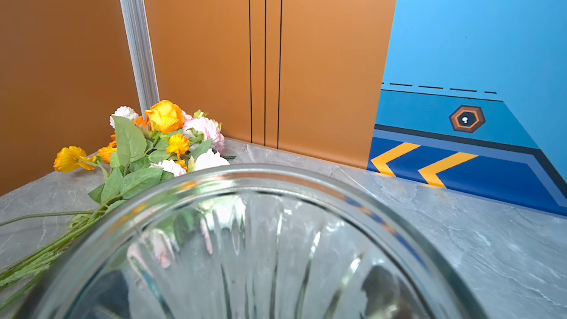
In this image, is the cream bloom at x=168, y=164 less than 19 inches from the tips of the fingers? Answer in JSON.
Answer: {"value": true}
